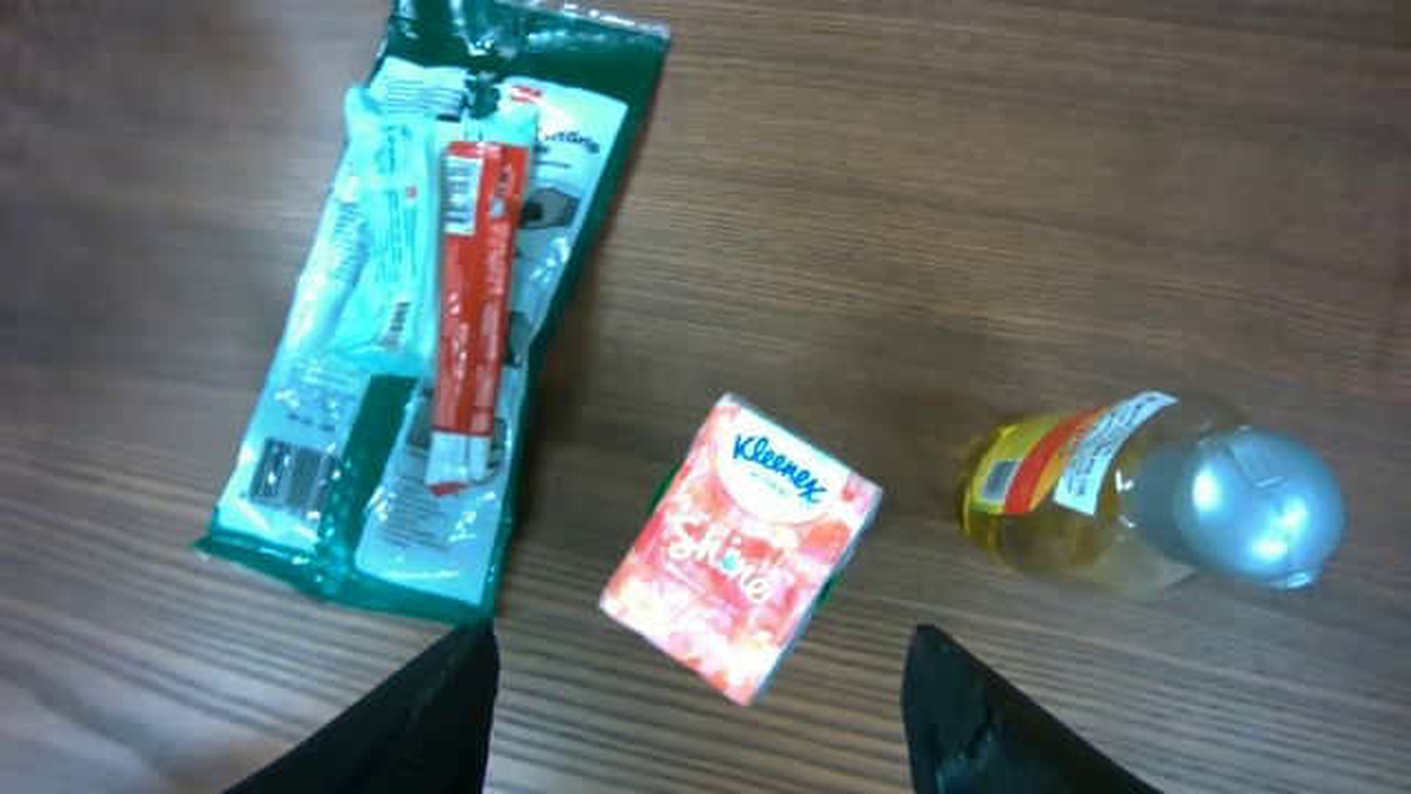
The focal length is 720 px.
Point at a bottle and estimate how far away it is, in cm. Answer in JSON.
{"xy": [1125, 495], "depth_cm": 16.5}
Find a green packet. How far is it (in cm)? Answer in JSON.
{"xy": [331, 519], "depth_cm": 32.2}
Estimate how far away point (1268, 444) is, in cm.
14.0
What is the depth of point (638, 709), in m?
0.31
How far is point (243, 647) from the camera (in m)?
0.34
